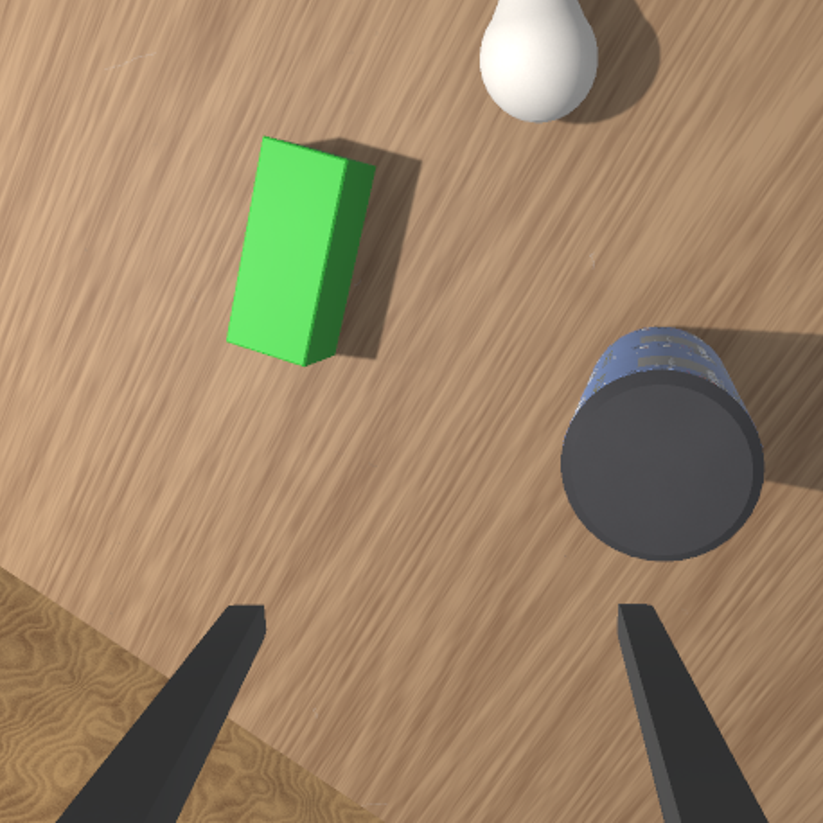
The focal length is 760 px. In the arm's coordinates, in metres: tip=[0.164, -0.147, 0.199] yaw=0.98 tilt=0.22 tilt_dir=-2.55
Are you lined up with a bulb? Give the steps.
Bulb: at (538, 44)
Spot straight below the gripper: (572, 379)
Offset right in the image ≈ -0.012 m
Offset up in the image ≈ 0.141 m
Image right, in the arm's axes = (cos(yaw), sin(yaw)) = (cos(0.98), sin(0.98)) = (0.557, 0.830)
Image up, in the arm's axes = (-sin(yaw), cos(yaw)) = (-0.830, 0.557)
Move = offset right × image right + offset up × image up = -0.012 × (0.557, 0.830) + 0.141 × (-0.830, 0.557) = (-0.124, 0.069) m
Goal = tip + move = (0.164, -0.147) + (-0.124, 0.069) = (0.040, -0.078) m
Length of the move = √((-0.124)² + 0.069²) = 0.142 m
Lined up (within 0.02 m)? 0.142 ≥ 0.02, so no
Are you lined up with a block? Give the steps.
Block: at (299, 252)
Spot straight below the gripper: (572, 379)
Offset right in the image ≈ -0.121 m
Offset up in the image ≈ 0.060 m
Image right, in the arm's axes = (cos(yaw), sin(yaw)) = (cos(0.98), sin(0.98)) = (0.557, 0.830)
Image up, in the arm's axes = (-sin(yaw), cos(yaw)) = (-0.830, 0.557)
Move = offset right × image right + offset up × image up = -0.121 × (0.557, 0.830) + 0.060 × (-0.830, 0.557) = (-0.117, -0.067) m
Goal = tip + move = (0.164, -0.147) + (-0.117, -0.067) = (0.047, -0.214) m
Length of the move = √((-0.117)² + (-0.067)²) = 0.135 m
Lined up (within 0.02 m)? 0.135 ≥ 0.02, so no
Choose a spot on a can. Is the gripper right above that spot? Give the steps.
Can: at (662, 450)
Spot straight below the gripper: (572, 379)
Offset right in the image ≈ 0.042 m
Offset up in the image ≈ 0.002 m
Image right, in the arm's axes = (cos(yaw), sin(yaw)) = (cos(0.98), sin(0.98)) = (0.557, 0.830)
Image up, in the arm's axes = (-sin(yaw), cos(yaw)) = (-0.830, 0.557)
Move = offset right × image right + offset up × image up = 0.042 × (0.557, 0.830) + 0.002 × (-0.830, 0.557) = (0.022, 0.036) m
Goal = tip + move = (0.164, -0.147) + (0.022, 0.036) = (0.186, -0.111) m
Length of the move = √(0.022² + 0.036²) = 0.042 m
Lined up (within 0.02 m)? 0.042 ≥ 0.02, so no
